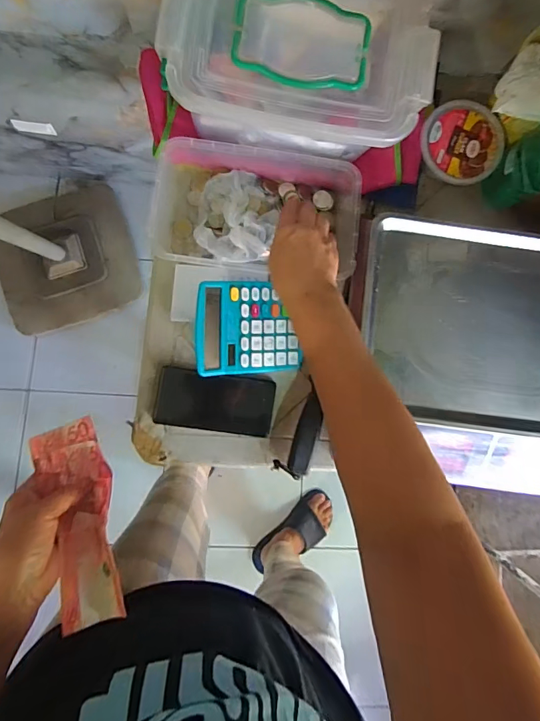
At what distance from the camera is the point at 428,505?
32.5 cm

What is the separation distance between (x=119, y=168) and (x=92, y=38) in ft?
1.788

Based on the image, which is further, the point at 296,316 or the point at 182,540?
the point at 182,540

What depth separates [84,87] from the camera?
0.676 metres

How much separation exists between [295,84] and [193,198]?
206mm

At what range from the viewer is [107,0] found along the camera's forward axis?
1.552ft

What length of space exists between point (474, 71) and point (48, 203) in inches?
43.67

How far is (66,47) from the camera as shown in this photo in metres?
0.568

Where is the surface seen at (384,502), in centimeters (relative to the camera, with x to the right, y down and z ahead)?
(8.7, 9.8, 35.4)

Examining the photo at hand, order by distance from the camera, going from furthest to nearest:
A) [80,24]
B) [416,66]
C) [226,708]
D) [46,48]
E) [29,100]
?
[29,100], [46,48], [80,24], [416,66], [226,708]

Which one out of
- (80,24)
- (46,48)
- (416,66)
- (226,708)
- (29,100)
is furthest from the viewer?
(29,100)

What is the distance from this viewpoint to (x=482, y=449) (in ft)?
1.832

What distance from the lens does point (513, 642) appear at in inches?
11.08

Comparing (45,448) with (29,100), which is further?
(29,100)

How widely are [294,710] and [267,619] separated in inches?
6.06

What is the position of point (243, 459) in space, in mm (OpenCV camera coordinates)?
(-35, 111, 589)

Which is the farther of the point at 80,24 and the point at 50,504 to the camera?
the point at 80,24

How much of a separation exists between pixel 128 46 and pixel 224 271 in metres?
0.410

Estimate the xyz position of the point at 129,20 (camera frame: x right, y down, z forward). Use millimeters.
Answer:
(-205, -493, 503)

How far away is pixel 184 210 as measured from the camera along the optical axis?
546mm

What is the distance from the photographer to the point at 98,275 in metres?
1.149

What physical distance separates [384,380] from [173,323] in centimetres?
30.6

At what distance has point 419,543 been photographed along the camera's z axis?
1.065ft
